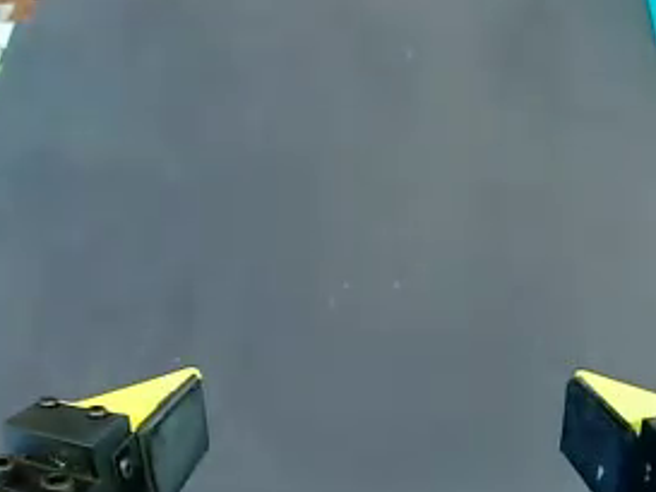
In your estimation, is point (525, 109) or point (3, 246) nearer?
point (3, 246)

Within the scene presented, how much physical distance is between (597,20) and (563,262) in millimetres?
273

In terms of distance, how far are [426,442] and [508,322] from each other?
105 mm

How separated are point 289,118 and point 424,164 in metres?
0.110

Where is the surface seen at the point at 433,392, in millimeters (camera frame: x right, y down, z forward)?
(70, 102, 333)

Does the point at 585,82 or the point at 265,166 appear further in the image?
the point at 585,82

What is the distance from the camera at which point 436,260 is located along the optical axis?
0.358 metres

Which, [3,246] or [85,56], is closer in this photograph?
[3,246]

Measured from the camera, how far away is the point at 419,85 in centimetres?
39.5

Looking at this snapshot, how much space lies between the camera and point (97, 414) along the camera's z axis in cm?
8.6

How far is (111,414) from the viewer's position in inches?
3.43

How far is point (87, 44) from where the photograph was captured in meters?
0.394

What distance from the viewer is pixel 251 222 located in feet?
1.180

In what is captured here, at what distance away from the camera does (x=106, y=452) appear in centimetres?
7.5

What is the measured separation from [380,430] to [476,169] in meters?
0.209

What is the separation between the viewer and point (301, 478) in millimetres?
315

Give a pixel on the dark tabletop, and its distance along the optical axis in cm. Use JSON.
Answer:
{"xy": [380, 85], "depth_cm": 39.4}

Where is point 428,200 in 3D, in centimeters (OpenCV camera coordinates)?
(7.5, -3.4, 37.0)
